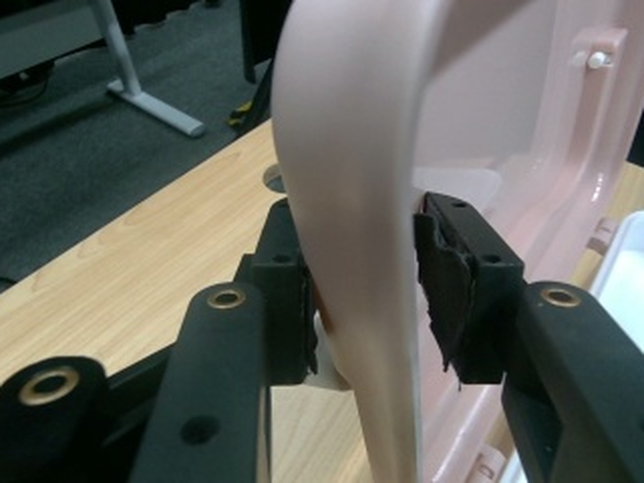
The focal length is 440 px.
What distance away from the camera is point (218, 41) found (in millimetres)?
2095

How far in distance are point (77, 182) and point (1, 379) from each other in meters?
1.291

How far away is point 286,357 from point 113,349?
279 mm

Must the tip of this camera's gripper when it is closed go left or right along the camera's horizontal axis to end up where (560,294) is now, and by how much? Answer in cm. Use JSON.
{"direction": "right", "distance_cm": 3.4}

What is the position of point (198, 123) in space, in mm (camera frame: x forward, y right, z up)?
(1585, -442, 423)

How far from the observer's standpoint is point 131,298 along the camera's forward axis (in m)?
0.349

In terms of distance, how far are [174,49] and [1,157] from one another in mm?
897

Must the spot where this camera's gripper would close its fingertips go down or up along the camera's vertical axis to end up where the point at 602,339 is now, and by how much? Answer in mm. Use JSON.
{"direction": "down", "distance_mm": 20}

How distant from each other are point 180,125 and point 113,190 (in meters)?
0.347

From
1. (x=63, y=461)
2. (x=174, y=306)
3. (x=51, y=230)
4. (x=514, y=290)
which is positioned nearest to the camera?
(x=63, y=461)

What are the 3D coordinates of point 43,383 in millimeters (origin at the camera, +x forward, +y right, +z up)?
(63, -39, -20)

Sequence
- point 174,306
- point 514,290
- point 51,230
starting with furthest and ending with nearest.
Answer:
point 51,230 > point 174,306 > point 514,290

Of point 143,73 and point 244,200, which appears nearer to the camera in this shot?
point 244,200

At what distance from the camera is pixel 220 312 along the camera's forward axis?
0.073 m

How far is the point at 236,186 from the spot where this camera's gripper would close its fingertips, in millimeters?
346

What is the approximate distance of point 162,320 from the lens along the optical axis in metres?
0.336

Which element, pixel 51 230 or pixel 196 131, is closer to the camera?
pixel 51 230

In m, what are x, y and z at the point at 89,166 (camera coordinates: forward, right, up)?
(1.480, -0.772, 0.251)

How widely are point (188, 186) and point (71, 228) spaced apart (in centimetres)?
105.2

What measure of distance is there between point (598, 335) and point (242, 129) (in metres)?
1.609

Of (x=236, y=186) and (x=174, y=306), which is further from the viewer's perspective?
(x=236, y=186)

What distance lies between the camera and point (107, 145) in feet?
5.105

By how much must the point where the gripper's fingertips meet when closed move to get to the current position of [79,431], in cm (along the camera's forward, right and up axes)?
(-5.0, -4.0, -2.9)

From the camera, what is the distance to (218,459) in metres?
0.049

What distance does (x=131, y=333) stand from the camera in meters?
0.329

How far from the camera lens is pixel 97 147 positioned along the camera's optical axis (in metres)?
1.544

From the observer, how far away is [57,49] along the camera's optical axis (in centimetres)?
152.7
